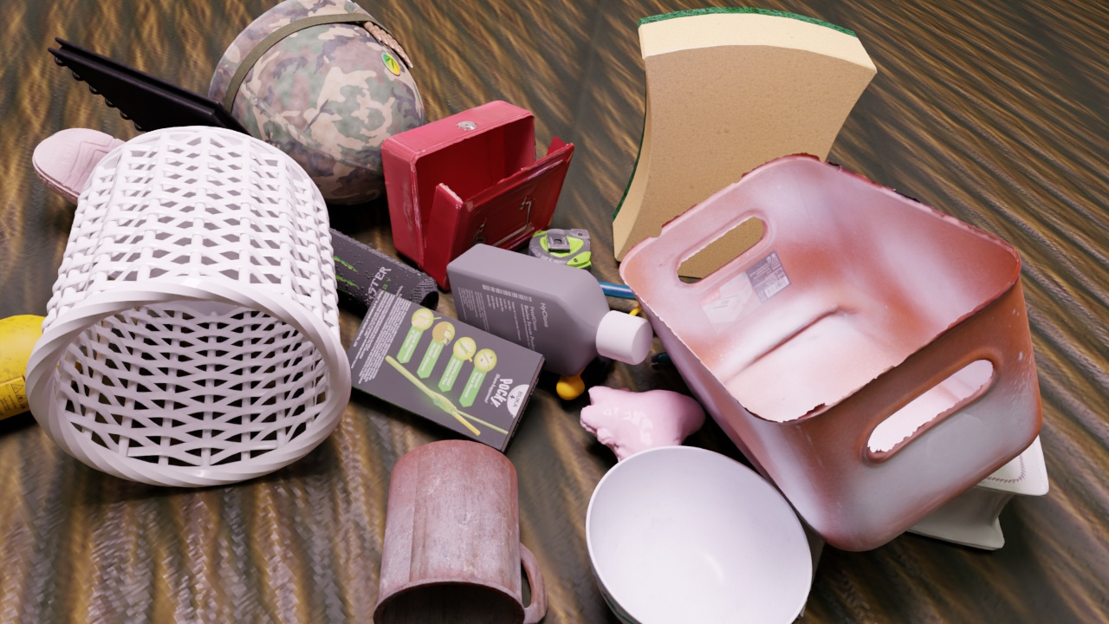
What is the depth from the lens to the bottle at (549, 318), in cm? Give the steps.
Opposite edges: (456, 259), (640, 364)
Physical size across the line of sight ≈ 17.3 cm
Apparent size = √((640 - 456)² + (364 - 259)²) = 212 px
Focal length ≈ 800 px
Distance = focal length × physical size / apparent size = 800 × 17.3 / 212 = 65.3 cm
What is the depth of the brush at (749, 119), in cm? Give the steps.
Opposite edges: (705, 8), (703, 277)
Physical size across the line of sight ≈ 25.5 cm
Apparent size = √((705 - 703)² + (277 - 8)²) = 269 px
Distance = focal length × physical size / apparent size = 800 × 25.5 / 269 = 75.8 cm
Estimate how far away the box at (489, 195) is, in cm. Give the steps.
Opposite edges: (381, 155), (572, 155)
Physical size across the line of sight ≈ 18.5 cm
Apparent size = 572 - 381 = 191 px
Distance = focal length × physical size / apparent size = 800 × 18.5 / 191 = 77.5 cm
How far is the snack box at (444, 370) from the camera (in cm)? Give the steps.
Opposite edges: (357, 330), (527, 403)
Physical size across the line of sight ≈ 14.8 cm
Apparent size = √((527 - 357)² + (403 - 330)²) = 185 px
Distance = focal length × physical size / apparent size = 800 × 14.8 / 185 = 64.0 cm
